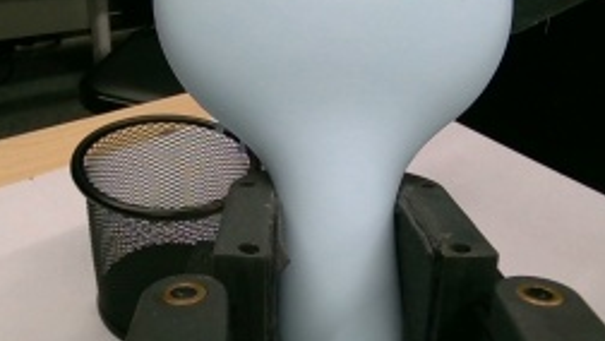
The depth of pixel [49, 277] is 31 centimeters.
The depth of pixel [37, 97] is 177 centimeters.
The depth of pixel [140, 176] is 29 centimeters.
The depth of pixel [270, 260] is 8 centimeters.
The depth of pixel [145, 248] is 23 centimeters.
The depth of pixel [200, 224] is 23 centimeters.
